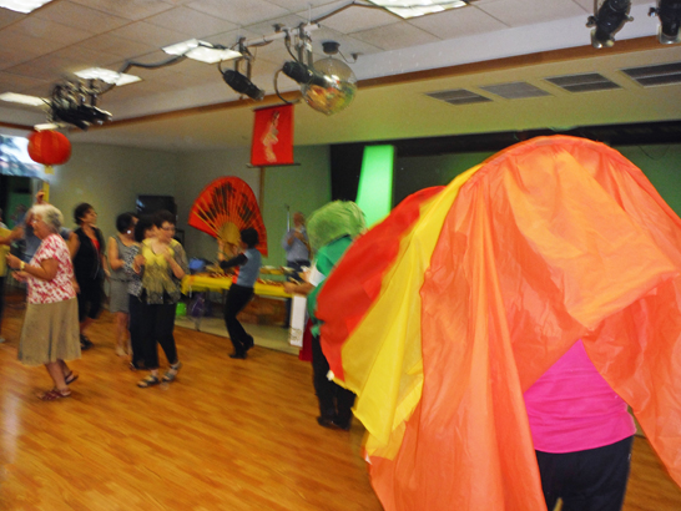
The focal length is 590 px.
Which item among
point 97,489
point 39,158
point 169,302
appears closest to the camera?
point 97,489

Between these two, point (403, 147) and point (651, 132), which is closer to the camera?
point (651, 132)

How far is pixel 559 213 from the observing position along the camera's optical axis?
1299mm

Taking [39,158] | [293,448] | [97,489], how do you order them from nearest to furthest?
1. [97,489]
2. [293,448]
3. [39,158]

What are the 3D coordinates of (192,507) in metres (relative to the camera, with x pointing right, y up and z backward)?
(-0.69, -1.17, -2.73)

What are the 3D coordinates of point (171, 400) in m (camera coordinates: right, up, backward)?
(-1.24, -1.06, -4.29)

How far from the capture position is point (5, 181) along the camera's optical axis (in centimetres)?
1193

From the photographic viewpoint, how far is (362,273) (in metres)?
2.23

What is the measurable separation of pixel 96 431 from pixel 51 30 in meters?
3.47

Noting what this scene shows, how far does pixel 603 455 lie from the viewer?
52.6 inches

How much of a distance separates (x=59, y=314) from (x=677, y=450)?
3646mm

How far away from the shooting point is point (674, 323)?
1.32 meters

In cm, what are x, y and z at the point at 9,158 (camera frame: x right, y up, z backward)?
(-538, 157, -944)

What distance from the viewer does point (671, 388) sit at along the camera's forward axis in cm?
129

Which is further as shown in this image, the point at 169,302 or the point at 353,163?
the point at 353,163

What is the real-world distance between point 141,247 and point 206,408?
4.32 ft

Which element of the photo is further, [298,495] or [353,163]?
[353,163]

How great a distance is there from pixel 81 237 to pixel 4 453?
255 centimetres

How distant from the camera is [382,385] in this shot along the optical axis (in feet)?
5.08

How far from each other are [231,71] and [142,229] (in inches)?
58.6

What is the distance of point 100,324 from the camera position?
23.2 feet

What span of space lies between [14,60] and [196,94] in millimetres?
1922

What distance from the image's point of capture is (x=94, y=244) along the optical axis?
17.8 ft
